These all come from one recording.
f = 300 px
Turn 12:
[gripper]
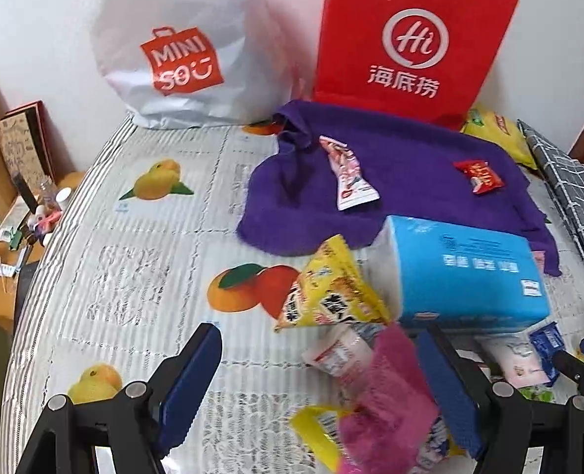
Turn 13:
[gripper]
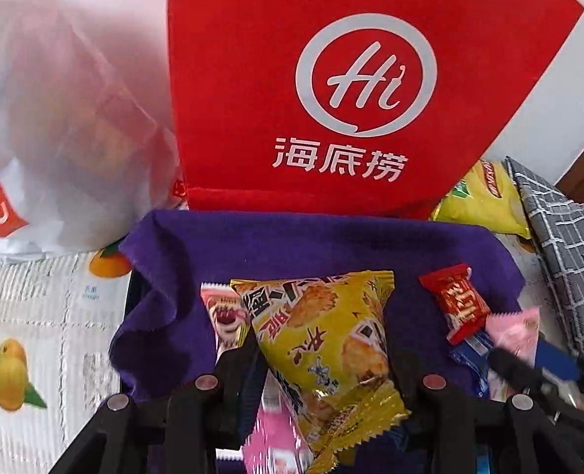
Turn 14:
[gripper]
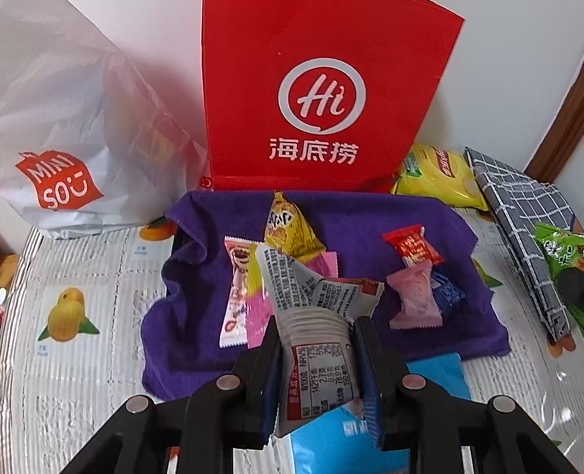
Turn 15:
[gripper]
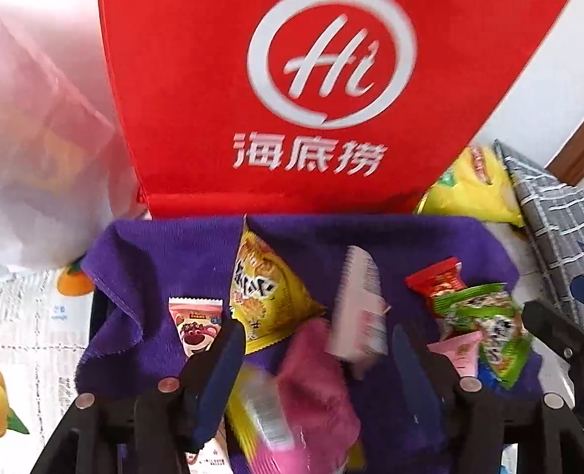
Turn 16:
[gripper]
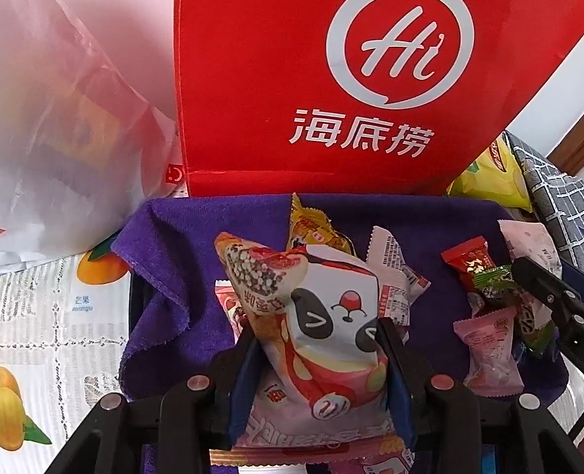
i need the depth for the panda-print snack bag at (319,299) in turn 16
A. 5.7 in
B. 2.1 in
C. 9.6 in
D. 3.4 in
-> D.
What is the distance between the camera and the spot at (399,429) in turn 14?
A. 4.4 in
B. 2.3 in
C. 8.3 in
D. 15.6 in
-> B.
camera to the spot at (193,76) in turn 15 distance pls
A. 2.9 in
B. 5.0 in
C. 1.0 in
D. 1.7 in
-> B.
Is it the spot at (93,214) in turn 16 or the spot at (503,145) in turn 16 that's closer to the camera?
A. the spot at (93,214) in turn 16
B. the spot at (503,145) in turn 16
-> A.
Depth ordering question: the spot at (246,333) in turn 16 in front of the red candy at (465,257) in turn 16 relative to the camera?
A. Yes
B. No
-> A.
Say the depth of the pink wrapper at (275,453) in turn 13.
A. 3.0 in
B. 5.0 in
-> B.
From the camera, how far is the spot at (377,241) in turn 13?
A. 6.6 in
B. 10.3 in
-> B.
